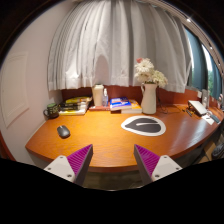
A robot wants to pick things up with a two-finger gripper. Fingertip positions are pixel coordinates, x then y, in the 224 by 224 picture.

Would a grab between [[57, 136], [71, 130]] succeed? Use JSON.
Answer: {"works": true}

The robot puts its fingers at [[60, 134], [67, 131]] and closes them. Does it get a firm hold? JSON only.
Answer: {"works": false, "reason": "too_narrow"}

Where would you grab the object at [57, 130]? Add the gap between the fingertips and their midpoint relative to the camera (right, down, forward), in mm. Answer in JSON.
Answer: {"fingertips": [[57, 135], [69, 129]], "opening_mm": 80, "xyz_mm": [-255, 109, 398]}

